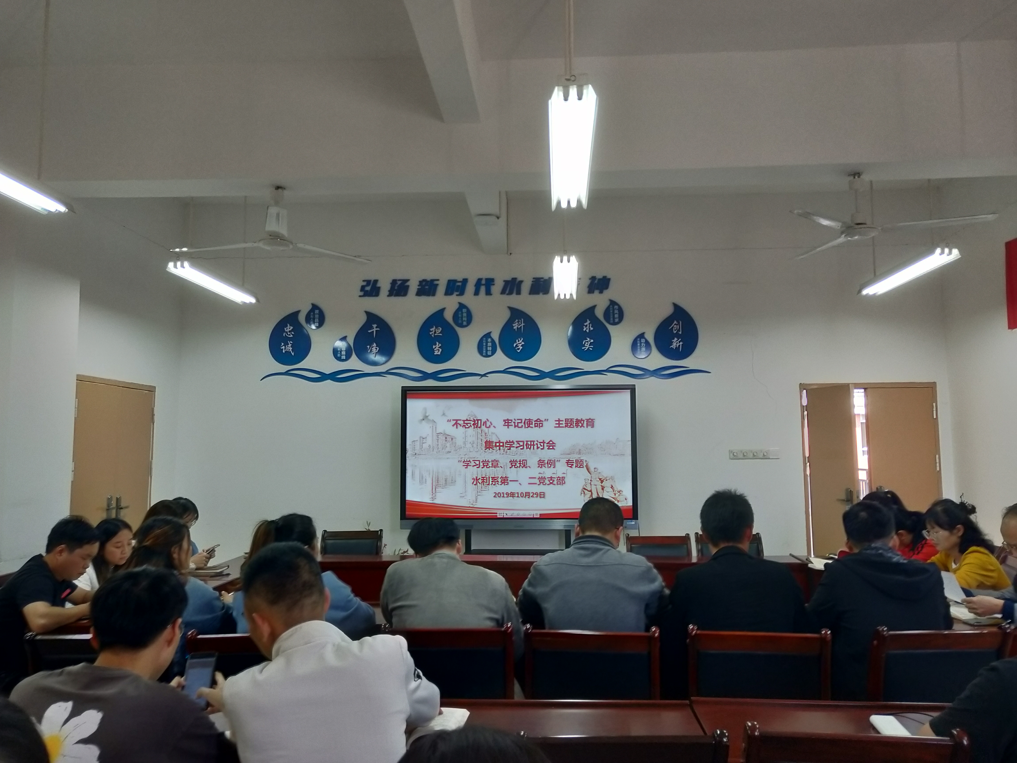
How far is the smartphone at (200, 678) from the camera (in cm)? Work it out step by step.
Edge pixels: (208, 652), (201, 708)
Actual size parallel to the image plane ≈ 15.2 cm
Size in pixels = √((208 − 201)² + (708 − 652)²) = 56 px
Focal length ≈ 730 px
Distance from the camera = focal length × actual size / size in pixels = 730 × 15.2 / 56 = 198.1 cm
